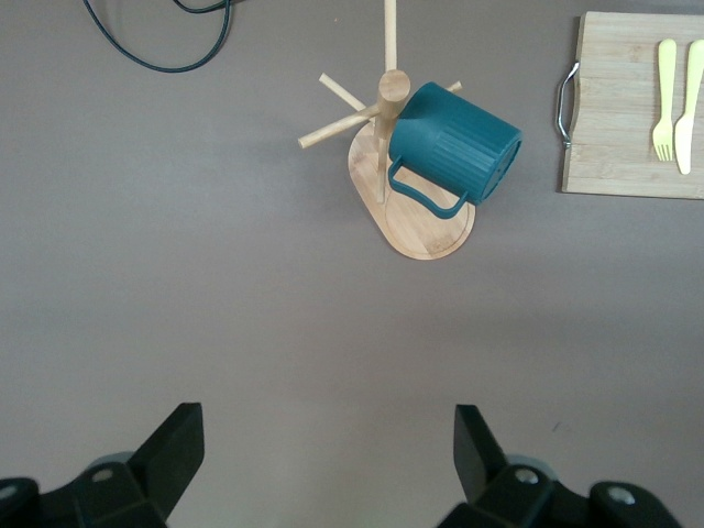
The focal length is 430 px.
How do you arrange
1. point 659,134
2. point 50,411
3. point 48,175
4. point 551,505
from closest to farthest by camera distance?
point 551,505
point 659,134
point 48,175
point 50,411

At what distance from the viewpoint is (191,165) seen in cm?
62.3

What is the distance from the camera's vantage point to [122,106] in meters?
0.614

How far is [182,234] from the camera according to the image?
636 mm

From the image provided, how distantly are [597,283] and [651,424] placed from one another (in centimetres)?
24.2

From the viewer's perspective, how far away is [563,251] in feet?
2.058

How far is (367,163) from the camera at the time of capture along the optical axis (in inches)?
23.90

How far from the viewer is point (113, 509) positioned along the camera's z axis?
0.088 m

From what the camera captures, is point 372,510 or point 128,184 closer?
point 128,184

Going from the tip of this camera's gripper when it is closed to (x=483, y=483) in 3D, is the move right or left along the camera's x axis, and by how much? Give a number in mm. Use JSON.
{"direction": "right", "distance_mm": 46}

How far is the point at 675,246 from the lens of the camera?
62.3cm

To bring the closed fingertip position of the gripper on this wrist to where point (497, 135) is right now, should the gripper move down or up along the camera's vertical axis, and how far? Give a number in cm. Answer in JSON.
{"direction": "up", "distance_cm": 17.5}

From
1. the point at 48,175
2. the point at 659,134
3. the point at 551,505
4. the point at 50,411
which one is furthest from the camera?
the point at 50,411

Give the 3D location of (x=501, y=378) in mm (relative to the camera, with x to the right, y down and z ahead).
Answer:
(224, 169, 653)

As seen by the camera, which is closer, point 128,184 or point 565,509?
point 565,509

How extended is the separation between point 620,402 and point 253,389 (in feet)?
1.870

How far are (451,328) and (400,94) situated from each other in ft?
1.330

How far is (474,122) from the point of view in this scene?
14.33 inches

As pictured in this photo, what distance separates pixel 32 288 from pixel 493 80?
2.472 feet

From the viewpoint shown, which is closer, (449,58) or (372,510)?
(449,58)

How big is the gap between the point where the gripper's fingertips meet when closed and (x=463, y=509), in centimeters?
8.6

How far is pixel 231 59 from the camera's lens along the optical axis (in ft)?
1.979

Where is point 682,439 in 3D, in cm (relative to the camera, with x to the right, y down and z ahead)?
(50.9, 26.6, 65.9)

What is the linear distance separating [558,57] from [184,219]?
1.919ft

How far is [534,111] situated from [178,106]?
51.0cm

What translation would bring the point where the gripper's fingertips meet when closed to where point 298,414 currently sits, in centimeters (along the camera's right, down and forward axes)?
(-7.9, 16.6, 50.3)

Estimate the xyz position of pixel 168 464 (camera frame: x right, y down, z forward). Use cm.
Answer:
(-5.4, 5.7, 12.2)
